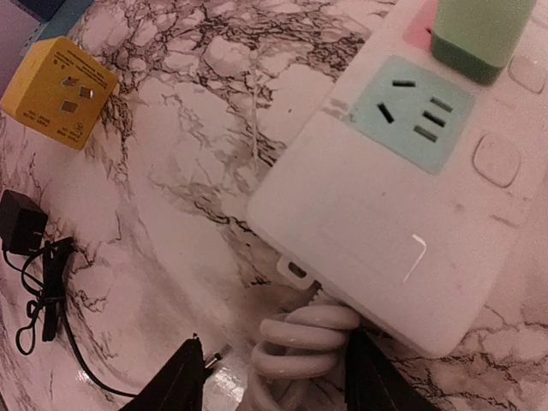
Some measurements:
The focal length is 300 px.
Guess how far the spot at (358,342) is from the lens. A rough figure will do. The camera is 8 cm from the spot at (358,342).
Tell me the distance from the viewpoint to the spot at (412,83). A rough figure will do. 8 cm or so.
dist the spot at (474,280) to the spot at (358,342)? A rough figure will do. About 4 cm, straight-line.
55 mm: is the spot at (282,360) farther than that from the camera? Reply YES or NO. YES
